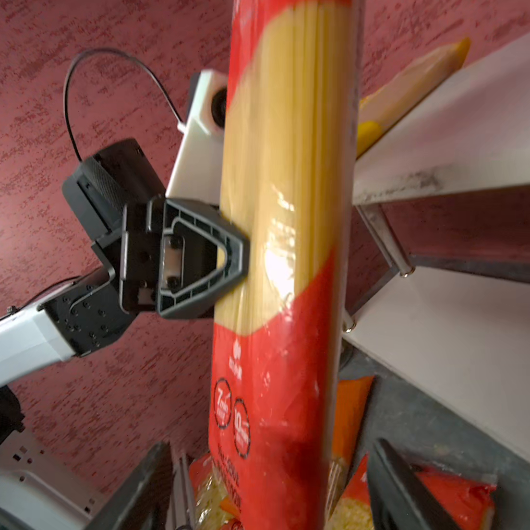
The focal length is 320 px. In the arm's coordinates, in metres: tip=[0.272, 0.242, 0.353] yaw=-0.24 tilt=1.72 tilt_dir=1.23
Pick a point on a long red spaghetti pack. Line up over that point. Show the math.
Long red spaghetti pack: at (291, 110)
Where the gripper would land: (316, 528)
Gap right in the picture ≈ 0.061 m (measured in the arm's xy plane; from this camera angle, the point appears left of the landing spot)
Gap up in the picture ≈ 0.040 m
Picture right, in the arm's axes = (cos(yaw), sin(yaw)) = (cos(-0.24), sin(-0.24)) = (0.971, -0.238)
Picture up, in the arm's axes = (-sin(yaw), cos(yaw)) = (0.238, 0.971)
Move = gap right · picture right + gap up · picture up = 0.061 · (0.971, -0.238) + 0.040 · (0.238, 0.971) = (0.069, 0.024) m
Goal = tip + move = (0.272, 0.242) + (0.069, 0.024) = (0.341, 0.266) m
Distance to move = √(0.069² + 0.024²) = 0.073 m
Lined up before moving (within 0.02 m)? 0.073 ≥ 0.02, so no
